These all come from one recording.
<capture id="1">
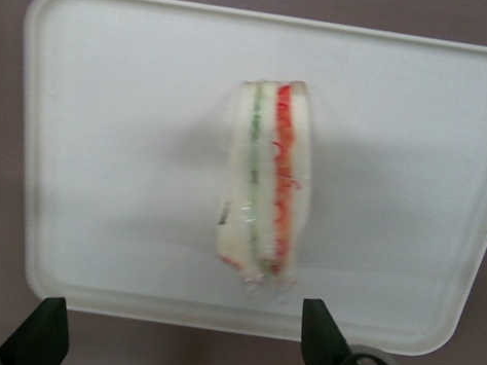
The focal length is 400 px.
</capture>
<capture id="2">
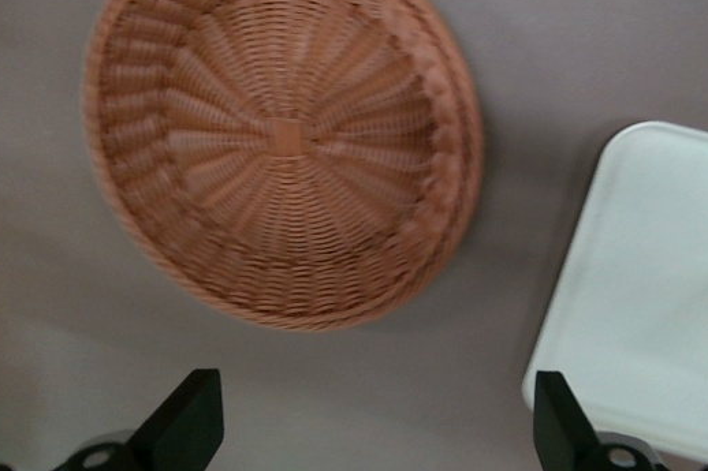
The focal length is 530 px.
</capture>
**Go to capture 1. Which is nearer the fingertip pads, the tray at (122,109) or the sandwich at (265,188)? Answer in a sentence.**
Given the tray at (122,109) and the sandwich at (265,188), the closer one to the gripper is the sandwich.

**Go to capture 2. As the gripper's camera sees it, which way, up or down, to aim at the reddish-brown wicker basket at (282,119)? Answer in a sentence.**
Pointing the TCP at the reddish-brown wicker basket at (282,119) means moving it in the image up.

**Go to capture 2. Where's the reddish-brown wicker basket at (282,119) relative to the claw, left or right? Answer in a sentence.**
In the photo, the reddish-brown wicker basket at (282,119) is found to the left of the gripper.

